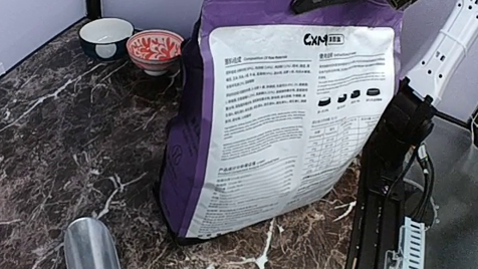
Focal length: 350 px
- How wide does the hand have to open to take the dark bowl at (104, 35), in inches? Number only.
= 3.8
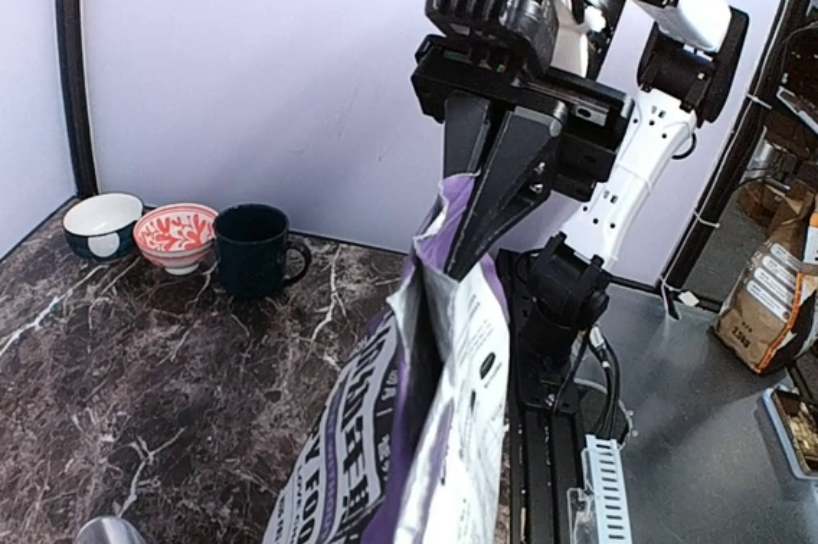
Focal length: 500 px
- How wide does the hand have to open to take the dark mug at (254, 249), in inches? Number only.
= 3.9
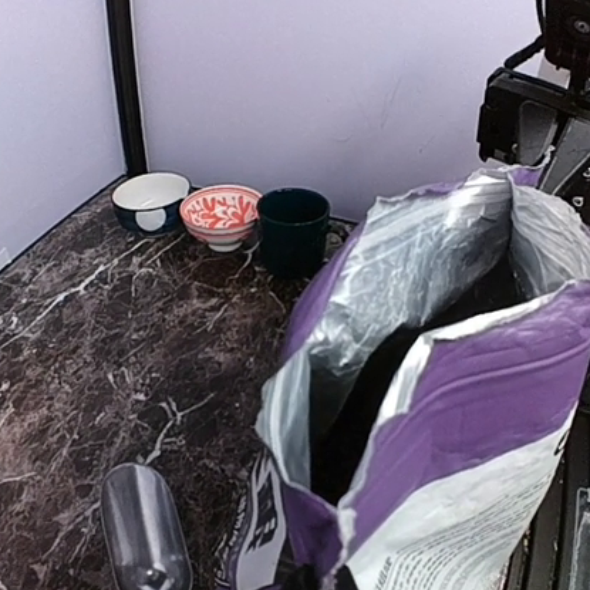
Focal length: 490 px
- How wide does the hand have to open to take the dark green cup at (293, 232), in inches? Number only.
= 3.1
